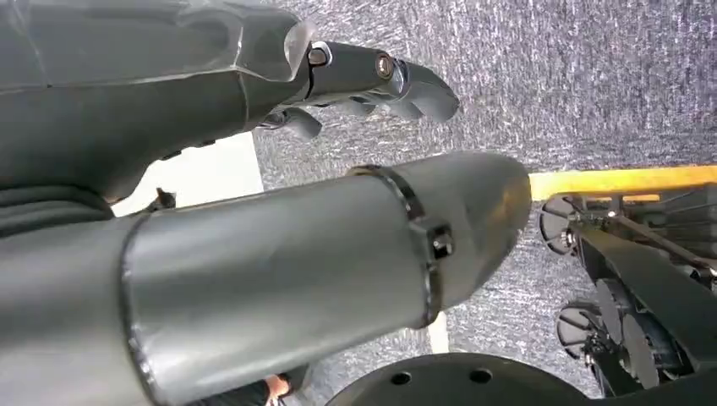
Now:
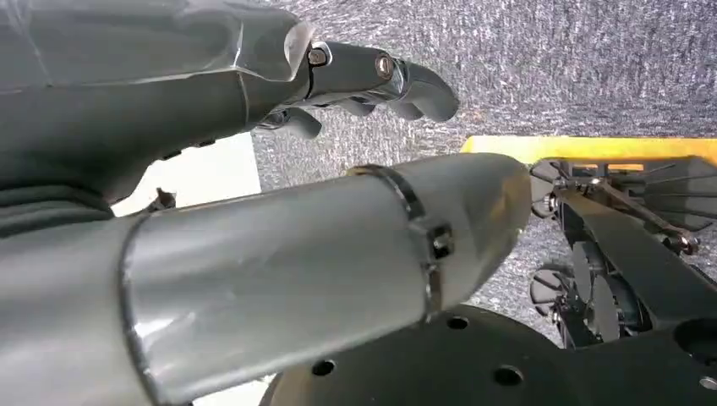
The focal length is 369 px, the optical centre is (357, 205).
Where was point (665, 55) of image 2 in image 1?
[663, 87]
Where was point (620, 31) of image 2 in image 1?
[616, 68]
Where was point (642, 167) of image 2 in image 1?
[658, 197]
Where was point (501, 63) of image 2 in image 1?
[503, 105]
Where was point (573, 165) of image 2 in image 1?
[587, 199]
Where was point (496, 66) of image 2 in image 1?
[498, 108]
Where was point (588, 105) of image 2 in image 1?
[593, 139]
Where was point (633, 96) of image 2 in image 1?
[638, 127]
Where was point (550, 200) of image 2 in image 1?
[567, 236]
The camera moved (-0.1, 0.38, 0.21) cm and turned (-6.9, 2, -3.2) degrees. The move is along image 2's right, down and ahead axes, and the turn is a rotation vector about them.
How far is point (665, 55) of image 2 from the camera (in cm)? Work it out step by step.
Match in image 1: (663, 87)
Lens distortion: small
With the camera's turn undone = (663, 87) rotated by (6.9, -2, 3.2) degrees = (662, 58)
Parallax in x = 662 - 665 = -3 px, too small to triangulate
Depth ≈ 42.7 cm
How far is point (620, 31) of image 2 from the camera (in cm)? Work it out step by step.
Match in image 1: (616, 68)
Lens distortion: small
With the camera's turn undone = (616, 68) rotated by (6.9, -2, 3.2) degrees = (618, 34)
Parallax in y = 34 - 31 = 3 px, too small to triangulate
Depth ≈ 44.8 cm
